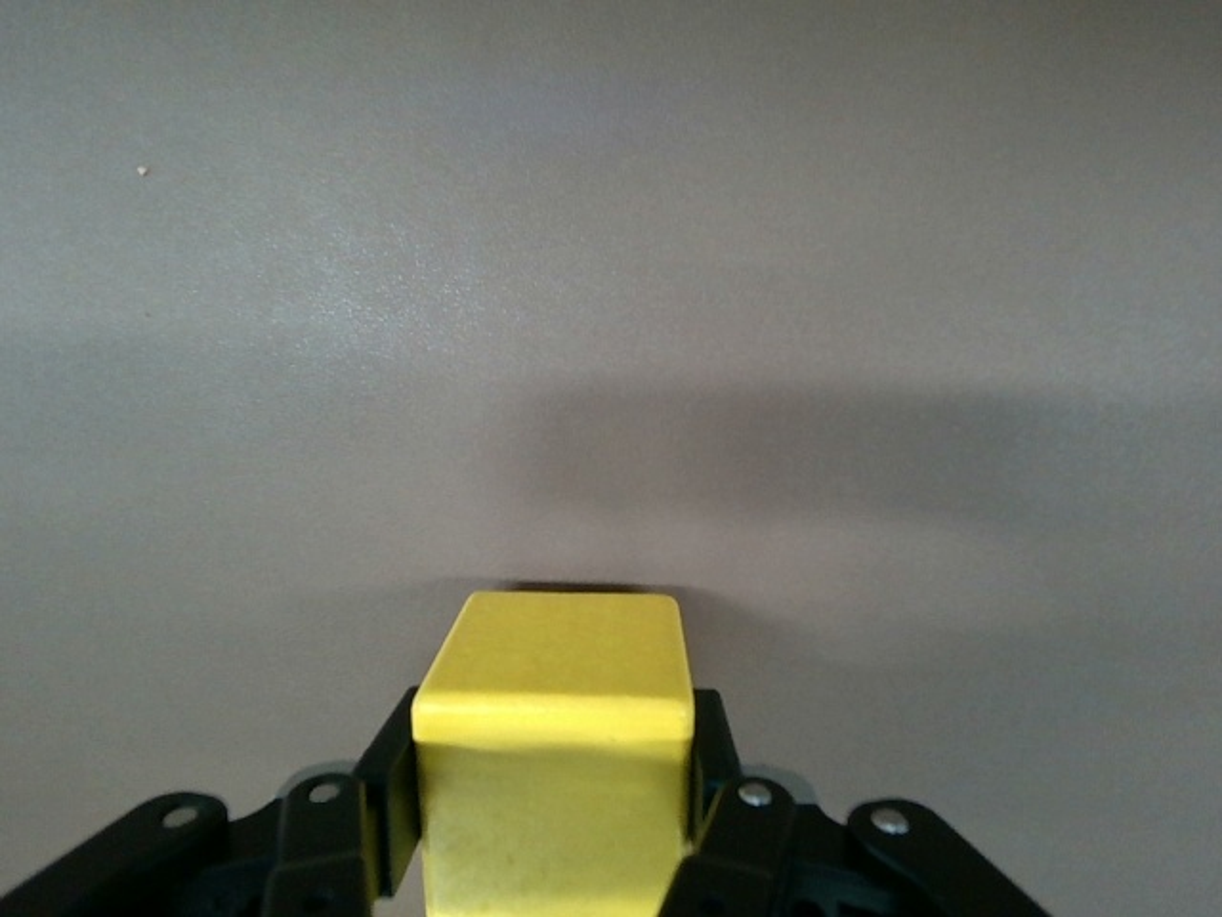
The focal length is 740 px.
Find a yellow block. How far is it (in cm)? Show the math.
Pixel: (554, 715)
Edge pixels: (417, 754), (688, 754)
Span in the image = 688 - 417 = 271 px
Real span ≈ 4.8 cm
Depth = focal length × real span / span in the image = 740 × 4.8 / 271 = 13.1 cm
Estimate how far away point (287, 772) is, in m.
0.20
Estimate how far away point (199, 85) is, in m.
0.17
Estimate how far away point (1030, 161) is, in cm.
16.7
